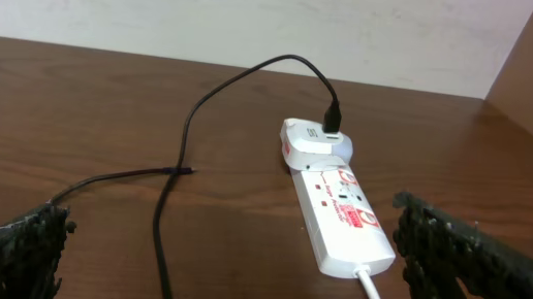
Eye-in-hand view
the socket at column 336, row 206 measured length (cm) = 14.5
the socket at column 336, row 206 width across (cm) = 6.3
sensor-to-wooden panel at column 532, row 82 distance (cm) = 53.6
